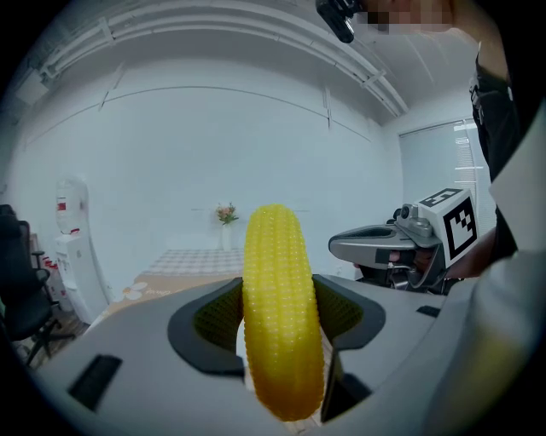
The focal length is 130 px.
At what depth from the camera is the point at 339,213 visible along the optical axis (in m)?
1.319

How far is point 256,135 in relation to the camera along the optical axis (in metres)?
0.967

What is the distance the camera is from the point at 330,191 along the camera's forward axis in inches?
49.56

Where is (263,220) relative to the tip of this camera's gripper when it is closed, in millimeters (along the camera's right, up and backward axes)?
(-17, 49, -6)

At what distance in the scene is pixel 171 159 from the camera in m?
0.761

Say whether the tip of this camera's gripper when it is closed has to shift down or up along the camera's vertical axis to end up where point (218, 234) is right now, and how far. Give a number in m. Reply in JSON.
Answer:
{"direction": "down", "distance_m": 0.098}

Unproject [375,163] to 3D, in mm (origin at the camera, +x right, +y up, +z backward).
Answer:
(1539, 777, -1553)

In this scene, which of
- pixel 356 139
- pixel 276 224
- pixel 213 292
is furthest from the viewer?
pixel 356 139

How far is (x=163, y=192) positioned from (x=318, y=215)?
1.336 m

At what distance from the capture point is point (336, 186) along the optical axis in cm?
128.4

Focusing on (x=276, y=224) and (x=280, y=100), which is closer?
(x=276, y=224)

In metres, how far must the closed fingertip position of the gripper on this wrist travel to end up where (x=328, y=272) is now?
1.506

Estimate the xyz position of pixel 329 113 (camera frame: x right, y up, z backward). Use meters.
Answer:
(0.670, 1.198, -1.218)

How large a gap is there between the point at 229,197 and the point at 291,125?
0.886m

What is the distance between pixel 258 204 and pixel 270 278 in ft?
3.093

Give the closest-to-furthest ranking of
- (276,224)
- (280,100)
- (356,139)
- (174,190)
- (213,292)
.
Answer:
(213,292), (276,224), (174,190), (280,100), (356,139)

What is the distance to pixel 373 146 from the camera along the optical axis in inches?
60.46

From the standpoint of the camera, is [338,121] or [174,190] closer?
[174,190]

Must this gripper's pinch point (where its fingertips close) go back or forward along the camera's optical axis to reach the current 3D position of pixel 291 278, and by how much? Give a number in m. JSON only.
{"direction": "back", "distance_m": 0.020}

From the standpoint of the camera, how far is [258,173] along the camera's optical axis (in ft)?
3.276

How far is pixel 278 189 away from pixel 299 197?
0.705 ft

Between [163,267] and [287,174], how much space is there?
110.6cm

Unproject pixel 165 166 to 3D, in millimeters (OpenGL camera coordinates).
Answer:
(-790, 356, -750)

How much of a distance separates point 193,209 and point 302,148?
3.529 feet

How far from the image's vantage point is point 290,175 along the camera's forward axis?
1.093m

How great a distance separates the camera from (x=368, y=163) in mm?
1483

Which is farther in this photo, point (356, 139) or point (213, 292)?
point (356, 139)
